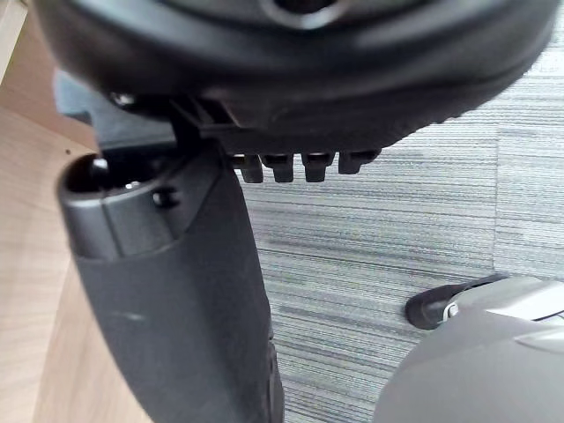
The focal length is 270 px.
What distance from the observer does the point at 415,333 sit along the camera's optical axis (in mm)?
510

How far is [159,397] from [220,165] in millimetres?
57

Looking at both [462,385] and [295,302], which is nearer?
[462,385]

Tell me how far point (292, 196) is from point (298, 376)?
386 mm

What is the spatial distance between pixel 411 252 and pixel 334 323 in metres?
0.213

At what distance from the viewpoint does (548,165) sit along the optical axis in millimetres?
500

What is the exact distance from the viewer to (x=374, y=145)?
8.0 centimetres

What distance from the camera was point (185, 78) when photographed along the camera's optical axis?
4.7cm

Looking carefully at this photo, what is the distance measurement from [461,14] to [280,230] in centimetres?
57.8

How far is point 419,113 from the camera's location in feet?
0.200

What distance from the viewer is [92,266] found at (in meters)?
0.050

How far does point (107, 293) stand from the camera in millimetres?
52

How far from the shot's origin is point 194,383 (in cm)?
6.2

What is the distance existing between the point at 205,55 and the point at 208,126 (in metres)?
0.022

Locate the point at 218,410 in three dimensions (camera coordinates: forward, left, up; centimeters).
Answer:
(6.7, 1.7, -5.0)

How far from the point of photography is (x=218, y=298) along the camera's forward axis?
0.211 ft

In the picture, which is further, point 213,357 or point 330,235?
point 330,235

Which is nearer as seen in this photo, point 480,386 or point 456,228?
point 480,386

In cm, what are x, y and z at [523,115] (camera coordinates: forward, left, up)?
(52.7, -47.4, 19.8)

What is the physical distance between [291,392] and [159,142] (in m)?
0.624

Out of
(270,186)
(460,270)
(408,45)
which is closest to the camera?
(408,45)

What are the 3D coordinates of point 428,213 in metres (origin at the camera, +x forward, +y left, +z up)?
(0.538, -0.286, 0.002)

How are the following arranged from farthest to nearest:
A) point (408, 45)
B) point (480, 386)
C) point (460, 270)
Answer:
point (460, 270) > point (480, 386) > point (408, 45)
